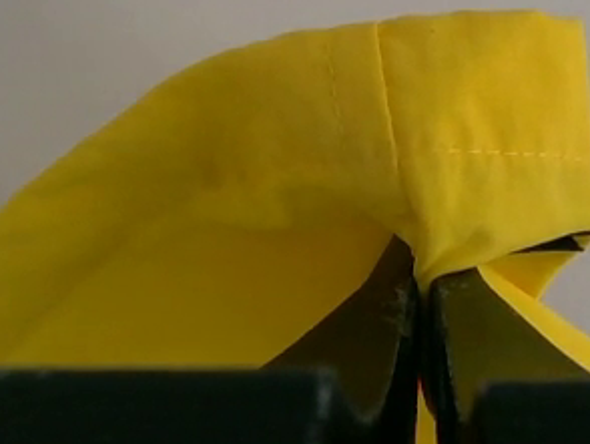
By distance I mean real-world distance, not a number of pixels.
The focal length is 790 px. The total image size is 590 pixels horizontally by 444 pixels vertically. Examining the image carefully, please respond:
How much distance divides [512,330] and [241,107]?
0.077 metres

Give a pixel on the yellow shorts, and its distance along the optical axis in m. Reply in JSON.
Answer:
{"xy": [466, 137], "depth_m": 0.129}

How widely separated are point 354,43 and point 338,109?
0.011m

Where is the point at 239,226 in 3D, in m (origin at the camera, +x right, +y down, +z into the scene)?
(-0.011, 0.000, 0.174)

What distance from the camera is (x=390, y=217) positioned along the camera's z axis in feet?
0.428

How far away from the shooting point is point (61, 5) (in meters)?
0.382

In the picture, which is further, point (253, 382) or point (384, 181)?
point (384, 181)

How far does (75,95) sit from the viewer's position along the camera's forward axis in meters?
0.412

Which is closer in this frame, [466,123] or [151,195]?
[466,123]

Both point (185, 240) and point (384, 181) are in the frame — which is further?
point (185, 240)

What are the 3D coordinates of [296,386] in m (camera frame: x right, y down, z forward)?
(0.000, 0.008, 0.041)

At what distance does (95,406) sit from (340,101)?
0.098m

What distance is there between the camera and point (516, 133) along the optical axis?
134 millimetres

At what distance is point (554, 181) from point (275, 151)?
0.051 m

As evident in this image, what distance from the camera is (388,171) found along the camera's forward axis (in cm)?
12.7

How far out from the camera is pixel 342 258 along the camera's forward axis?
0.529 feet

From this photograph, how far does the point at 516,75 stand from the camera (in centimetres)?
13.6

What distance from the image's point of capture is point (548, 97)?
0.138 meters
